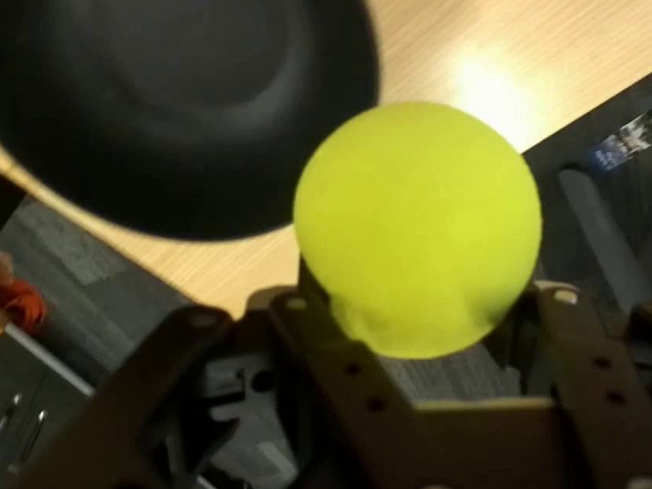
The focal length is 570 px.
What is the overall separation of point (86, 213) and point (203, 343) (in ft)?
0.613

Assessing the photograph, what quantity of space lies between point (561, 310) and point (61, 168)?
9.24 inches

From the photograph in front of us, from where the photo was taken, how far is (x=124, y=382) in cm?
9.4

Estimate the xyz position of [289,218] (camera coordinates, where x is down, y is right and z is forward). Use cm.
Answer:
(-1.2, -1.7, 27.0)

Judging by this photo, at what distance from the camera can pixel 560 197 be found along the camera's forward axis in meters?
1.115

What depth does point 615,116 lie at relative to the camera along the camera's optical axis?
1.020m

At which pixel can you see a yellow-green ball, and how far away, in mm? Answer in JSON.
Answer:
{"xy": [416, 215], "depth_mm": 128}

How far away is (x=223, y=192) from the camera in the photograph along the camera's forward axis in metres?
0.283

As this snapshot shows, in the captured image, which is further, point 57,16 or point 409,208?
point 57,16

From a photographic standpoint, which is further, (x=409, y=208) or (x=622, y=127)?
(x=622, y=127)

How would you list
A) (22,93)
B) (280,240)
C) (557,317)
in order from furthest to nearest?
1. (280,240)
2. (22,93)
3. (557,317)

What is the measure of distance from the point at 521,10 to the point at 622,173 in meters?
0.942

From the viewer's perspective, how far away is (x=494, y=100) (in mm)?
290

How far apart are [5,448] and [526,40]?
1.485m

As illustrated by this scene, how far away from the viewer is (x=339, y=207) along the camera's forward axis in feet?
0.433

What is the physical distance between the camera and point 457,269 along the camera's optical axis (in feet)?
0.416

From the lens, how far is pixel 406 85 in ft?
0.951

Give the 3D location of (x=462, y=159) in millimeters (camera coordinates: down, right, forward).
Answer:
(-19, 31, 129)
